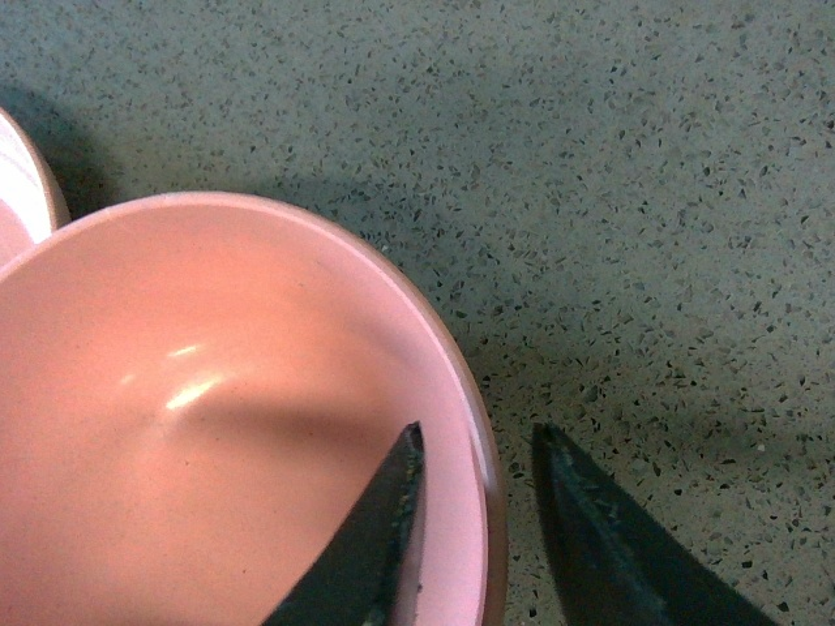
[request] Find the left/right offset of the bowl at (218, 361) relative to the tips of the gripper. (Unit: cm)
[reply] 6.5 cm to the left
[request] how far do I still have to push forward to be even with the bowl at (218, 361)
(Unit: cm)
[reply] 4.5 cm
